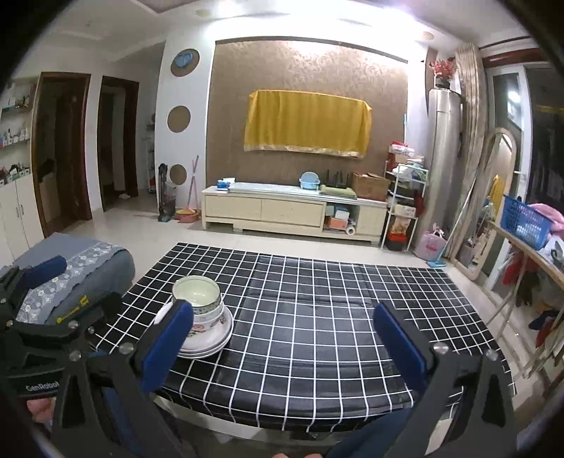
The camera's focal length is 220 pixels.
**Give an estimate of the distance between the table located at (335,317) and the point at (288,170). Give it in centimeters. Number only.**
186.7

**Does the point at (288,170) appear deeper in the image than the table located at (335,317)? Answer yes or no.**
Yes.

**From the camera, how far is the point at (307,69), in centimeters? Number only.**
170.6

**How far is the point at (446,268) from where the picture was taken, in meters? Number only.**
1.702

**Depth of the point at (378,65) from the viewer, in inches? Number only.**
62.6

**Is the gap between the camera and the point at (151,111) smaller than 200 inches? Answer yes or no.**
Yes.

